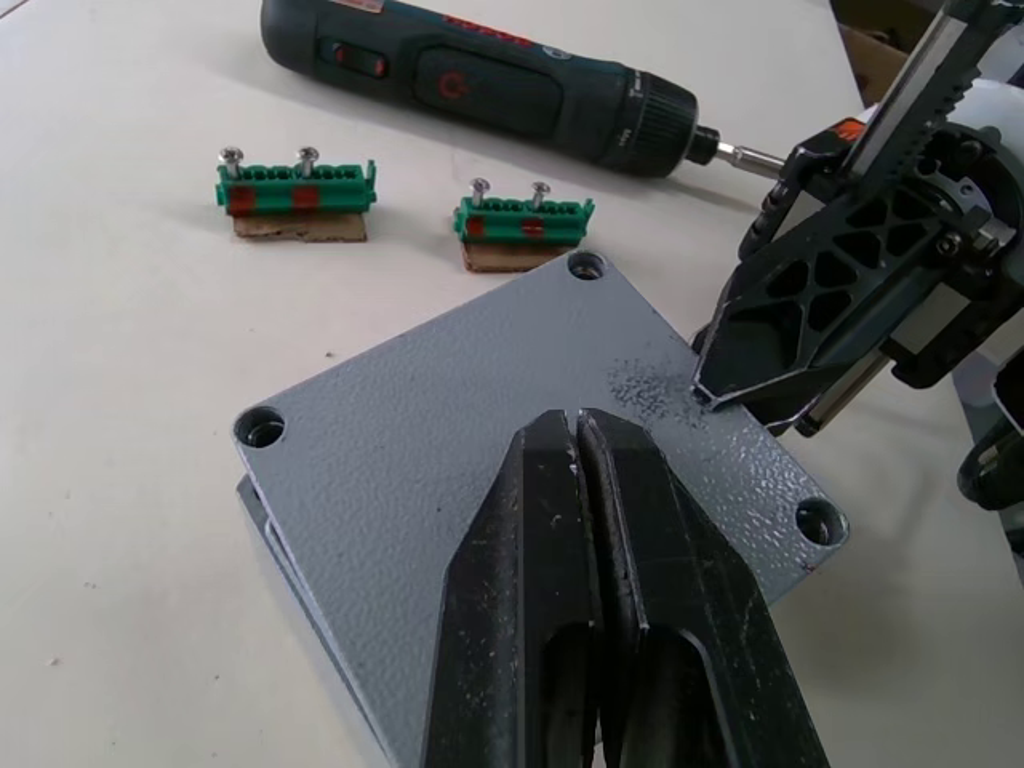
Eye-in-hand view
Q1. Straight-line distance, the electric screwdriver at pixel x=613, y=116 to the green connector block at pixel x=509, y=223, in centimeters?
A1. ~7.0 cm

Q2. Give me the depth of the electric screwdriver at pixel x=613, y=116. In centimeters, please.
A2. ~24.4 cm

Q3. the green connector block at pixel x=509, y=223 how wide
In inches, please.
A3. ~0.6 in

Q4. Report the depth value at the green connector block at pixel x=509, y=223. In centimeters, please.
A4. ~21.6 cm

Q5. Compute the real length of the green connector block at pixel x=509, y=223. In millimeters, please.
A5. ~47 mm

